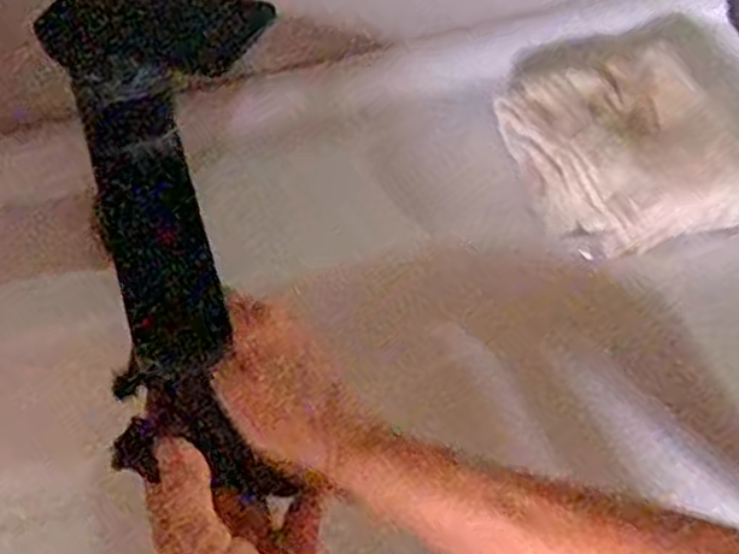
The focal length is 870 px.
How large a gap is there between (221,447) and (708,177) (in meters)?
0.306

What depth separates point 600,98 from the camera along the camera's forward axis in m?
0.534

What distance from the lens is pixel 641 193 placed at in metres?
0.498

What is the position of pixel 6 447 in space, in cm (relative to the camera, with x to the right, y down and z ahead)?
(-22.8, 10.8, 53.1)

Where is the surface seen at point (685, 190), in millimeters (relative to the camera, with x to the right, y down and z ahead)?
(169, -48, 502)

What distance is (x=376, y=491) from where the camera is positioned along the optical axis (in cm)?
38.0

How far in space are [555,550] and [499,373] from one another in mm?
204

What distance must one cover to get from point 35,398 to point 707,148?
430 mm

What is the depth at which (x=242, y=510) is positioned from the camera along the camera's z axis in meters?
0.375

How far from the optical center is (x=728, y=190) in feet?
1.656

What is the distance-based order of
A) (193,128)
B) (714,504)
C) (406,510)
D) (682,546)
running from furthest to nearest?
1. (193,128)
2. (714,504)
3. (406,510)
4. (682,546)

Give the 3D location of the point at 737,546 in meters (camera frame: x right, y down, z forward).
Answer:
(0.127, 0.093, 0.333)

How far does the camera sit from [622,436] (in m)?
0.514

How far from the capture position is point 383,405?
569mm

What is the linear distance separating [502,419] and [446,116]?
7.42 inches

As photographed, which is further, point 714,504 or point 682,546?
point 714,504

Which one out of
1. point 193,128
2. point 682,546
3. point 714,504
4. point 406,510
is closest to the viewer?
point 682,546

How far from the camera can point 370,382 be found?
57.1cm

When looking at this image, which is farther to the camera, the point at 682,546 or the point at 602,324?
the point at 602,324

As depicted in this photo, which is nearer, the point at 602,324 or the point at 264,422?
the point at 264,422

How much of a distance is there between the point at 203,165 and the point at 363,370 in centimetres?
16.8

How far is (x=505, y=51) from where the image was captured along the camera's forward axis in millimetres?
571

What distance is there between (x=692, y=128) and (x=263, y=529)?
0.336 meters
